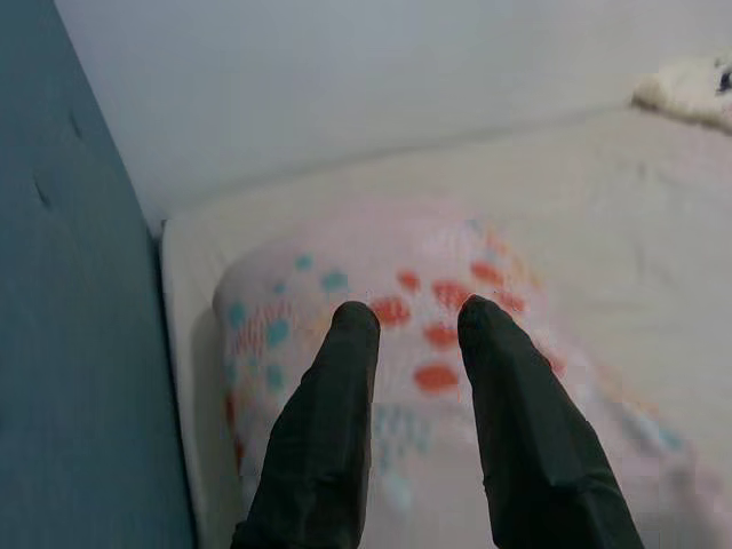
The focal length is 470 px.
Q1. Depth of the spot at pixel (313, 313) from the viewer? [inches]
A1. 16.5 in.

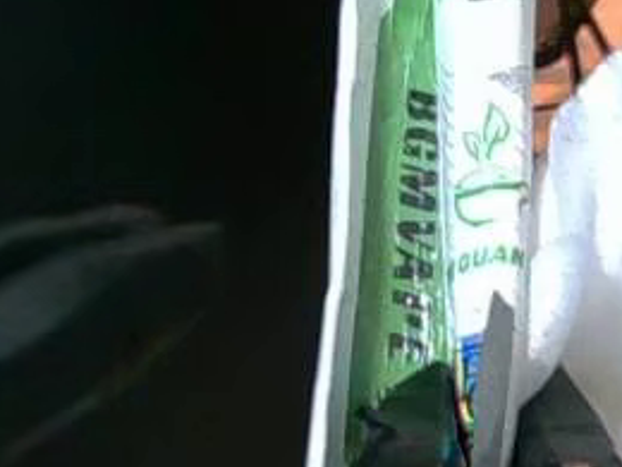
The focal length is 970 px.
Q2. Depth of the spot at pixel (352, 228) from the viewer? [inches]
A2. 4.7 in.

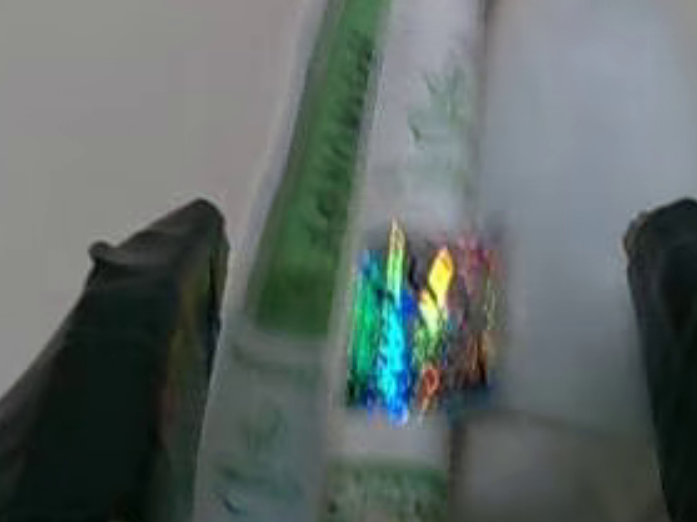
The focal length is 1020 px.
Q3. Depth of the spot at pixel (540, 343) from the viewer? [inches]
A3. 4.6 in.

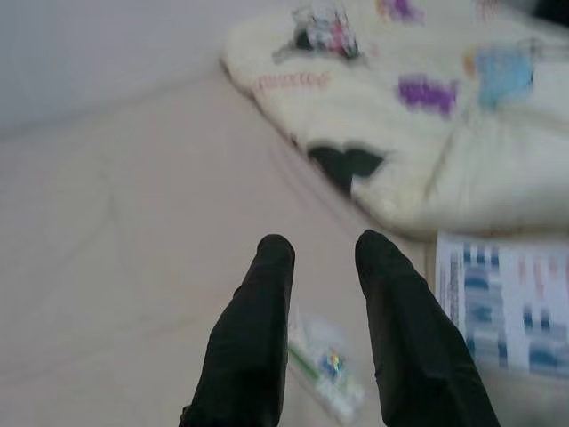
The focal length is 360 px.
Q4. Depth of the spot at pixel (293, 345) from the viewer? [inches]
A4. 15.7 in.

